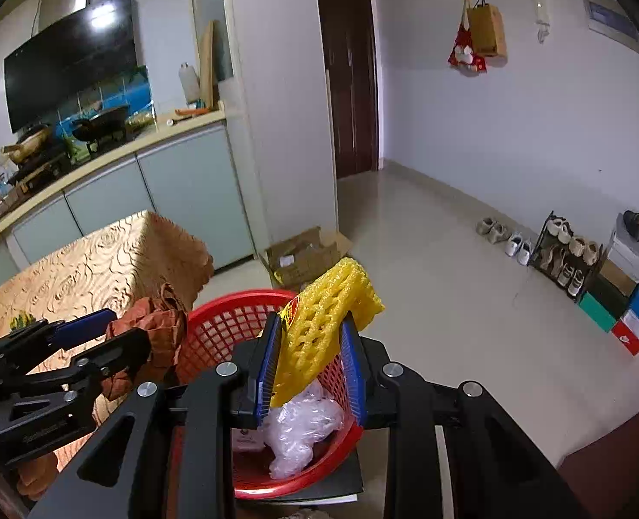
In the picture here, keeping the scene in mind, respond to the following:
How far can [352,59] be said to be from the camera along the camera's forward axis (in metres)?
1.580

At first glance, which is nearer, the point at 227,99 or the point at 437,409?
the point at 437,409

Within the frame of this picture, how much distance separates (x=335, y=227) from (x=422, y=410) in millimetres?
1139

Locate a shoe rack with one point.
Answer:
[566,253]

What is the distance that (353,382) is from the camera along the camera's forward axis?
3.14 inches

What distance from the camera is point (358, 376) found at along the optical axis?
0.076 m

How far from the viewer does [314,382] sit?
0.265 meters

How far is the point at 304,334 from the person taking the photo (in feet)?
0.362

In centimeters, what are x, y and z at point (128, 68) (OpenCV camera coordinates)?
(-98.5, -99.5, 82.4)

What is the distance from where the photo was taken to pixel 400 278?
1218 millimetres

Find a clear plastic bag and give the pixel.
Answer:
(294,424)

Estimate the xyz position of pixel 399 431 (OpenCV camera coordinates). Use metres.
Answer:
(0.020, 0.042, 0.053)

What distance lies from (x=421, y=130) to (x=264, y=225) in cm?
150.1

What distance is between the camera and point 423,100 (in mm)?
1584

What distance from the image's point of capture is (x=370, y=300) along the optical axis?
0.122 metres

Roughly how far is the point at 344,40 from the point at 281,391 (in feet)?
7.096

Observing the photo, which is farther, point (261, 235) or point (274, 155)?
point (261, 235)

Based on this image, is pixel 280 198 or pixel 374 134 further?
pixel 374 134

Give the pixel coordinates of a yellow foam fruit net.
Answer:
[325,317]

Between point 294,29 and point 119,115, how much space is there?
2.790 feet
